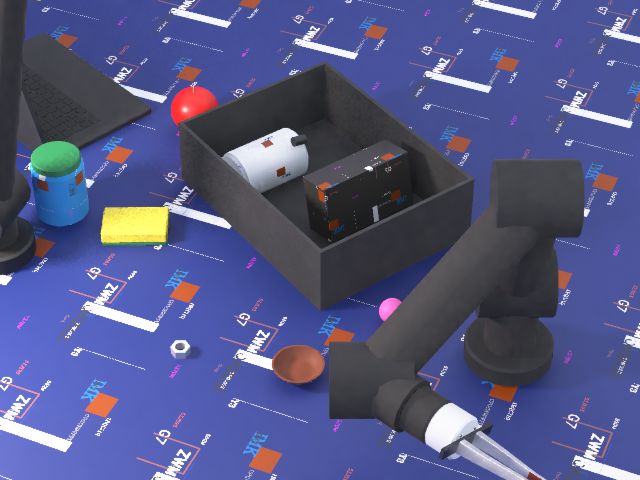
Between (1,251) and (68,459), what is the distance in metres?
0.430

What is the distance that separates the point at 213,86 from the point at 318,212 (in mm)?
464

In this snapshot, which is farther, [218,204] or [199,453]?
[218,204]

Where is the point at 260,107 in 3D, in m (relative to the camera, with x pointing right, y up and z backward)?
(-0.101, 0.225, -2.771)

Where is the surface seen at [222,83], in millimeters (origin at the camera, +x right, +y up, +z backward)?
(-178, 285, -2970)

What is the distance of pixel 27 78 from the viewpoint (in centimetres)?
296.0

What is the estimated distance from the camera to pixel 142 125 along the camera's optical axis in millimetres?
2875

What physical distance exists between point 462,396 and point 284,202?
1.687ft

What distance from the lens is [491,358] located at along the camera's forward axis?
94.12 inches

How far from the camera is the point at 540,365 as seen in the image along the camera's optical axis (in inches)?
93.87

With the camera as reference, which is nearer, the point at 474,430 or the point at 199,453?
the point at 474,430

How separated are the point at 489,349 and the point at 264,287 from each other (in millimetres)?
381

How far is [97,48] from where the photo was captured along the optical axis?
10.023 feet

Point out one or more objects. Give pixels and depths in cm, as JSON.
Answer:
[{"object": "sponge", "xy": [135, 226], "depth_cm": 263.0}, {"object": "box", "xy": [358, 190], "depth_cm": 260.6}]

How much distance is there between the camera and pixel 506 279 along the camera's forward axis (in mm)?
2264

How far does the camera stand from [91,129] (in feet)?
9.340

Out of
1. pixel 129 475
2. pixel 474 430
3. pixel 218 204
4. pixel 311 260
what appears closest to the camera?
pixel 474 430

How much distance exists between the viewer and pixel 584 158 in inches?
110.32
